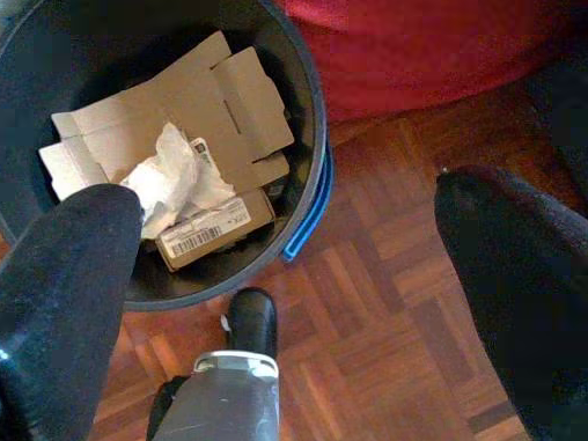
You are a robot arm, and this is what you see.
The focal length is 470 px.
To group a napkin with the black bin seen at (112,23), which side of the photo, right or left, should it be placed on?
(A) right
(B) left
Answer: (B) left
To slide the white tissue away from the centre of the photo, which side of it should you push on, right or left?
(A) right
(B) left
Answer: (A) right
